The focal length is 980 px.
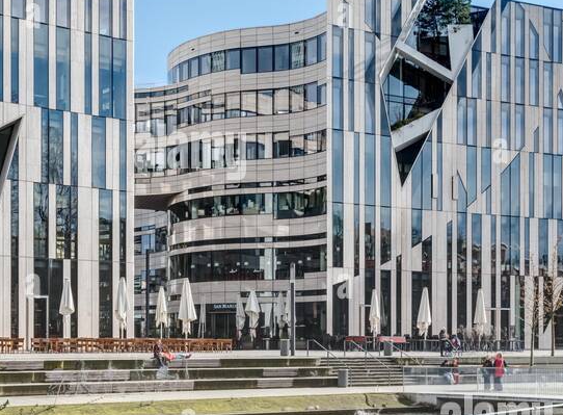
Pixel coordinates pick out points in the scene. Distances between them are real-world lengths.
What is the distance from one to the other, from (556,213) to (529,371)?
3367 cm

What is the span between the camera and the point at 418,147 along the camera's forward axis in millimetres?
62515

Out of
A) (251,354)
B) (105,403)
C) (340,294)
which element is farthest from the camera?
(340,294)

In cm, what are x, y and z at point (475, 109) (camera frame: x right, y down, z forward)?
(1235, -629, 6424)

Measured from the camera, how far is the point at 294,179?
6212 centimetres

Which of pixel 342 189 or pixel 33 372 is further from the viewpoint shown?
pixel 342 189

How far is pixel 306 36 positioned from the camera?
209 ft

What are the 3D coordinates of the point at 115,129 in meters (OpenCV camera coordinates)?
(-8.30, -3.91, 48.41)

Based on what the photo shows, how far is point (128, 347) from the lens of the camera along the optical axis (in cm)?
4062

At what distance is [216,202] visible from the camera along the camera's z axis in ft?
217

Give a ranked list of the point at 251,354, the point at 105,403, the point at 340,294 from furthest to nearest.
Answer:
1. the point at 340,294
2. the point at 251,354
3. the point at 105,403

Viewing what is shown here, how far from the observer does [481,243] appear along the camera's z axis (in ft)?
210

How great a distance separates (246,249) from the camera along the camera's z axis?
63775 millimetres

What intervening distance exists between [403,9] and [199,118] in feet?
51.6

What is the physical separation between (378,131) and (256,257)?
36.6ft

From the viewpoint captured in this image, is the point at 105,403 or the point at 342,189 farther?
the point at 342,189

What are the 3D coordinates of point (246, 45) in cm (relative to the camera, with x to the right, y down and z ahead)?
(-238, -1095, 6605)

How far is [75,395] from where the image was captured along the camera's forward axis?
29.5 m

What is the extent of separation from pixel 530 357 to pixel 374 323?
9962mm

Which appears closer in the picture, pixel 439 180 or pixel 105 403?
pixel 105 403

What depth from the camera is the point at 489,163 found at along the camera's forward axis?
2556 inches

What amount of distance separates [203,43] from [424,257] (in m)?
21.5

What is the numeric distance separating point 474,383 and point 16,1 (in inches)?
1037
